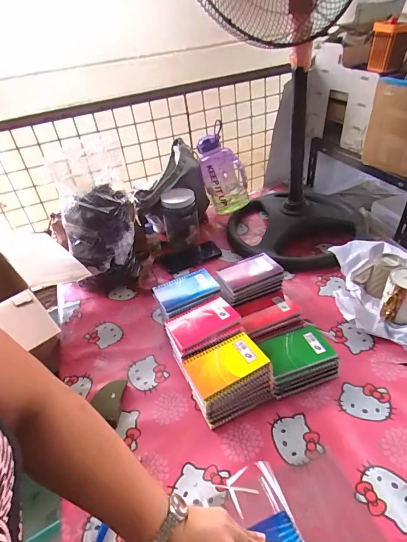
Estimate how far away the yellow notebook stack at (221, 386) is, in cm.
61.4
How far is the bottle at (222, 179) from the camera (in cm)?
112.5
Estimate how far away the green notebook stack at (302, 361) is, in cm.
65.5
